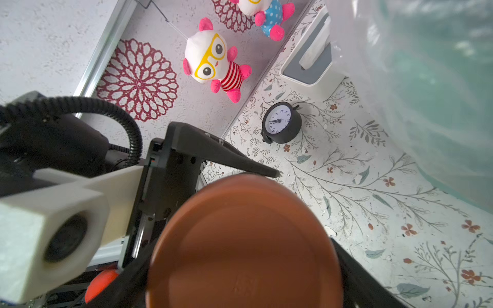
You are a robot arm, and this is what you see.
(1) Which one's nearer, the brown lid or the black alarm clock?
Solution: the brown lid
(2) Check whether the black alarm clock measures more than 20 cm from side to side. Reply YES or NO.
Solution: NO
